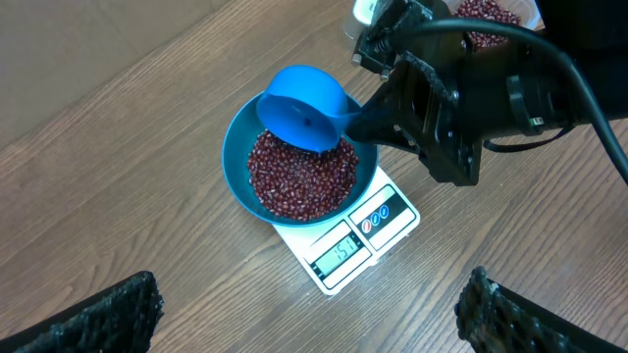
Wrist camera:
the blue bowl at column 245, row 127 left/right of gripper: left
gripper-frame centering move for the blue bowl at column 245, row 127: left 8.1 centimeters, down 4.1 centimeters
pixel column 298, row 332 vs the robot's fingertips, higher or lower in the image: lower
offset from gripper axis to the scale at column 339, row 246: right 2.9 centimeters, down 17.4 centimeters
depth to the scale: 38.8 centimeters
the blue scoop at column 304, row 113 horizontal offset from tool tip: left 0.9 centimeters
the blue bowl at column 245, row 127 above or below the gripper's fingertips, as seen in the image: above
